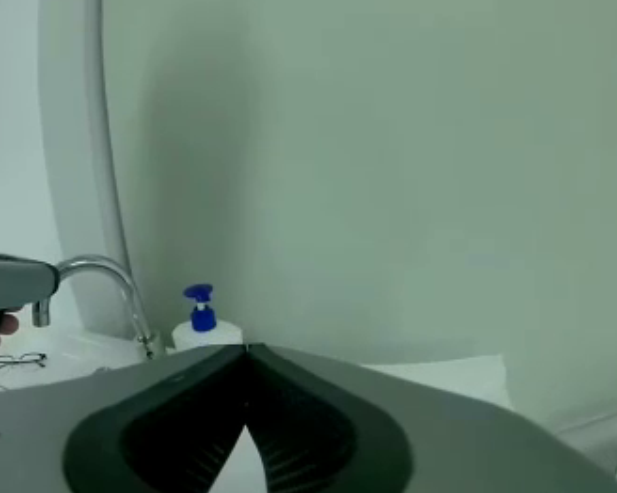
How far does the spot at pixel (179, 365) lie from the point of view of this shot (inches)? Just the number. 3.4
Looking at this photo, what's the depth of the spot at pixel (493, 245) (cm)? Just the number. 47.6
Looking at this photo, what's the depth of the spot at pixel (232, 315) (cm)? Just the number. 59.7
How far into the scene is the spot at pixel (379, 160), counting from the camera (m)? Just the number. 0.464
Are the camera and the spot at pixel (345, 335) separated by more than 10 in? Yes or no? yes
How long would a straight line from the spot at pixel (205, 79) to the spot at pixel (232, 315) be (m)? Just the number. 0.490
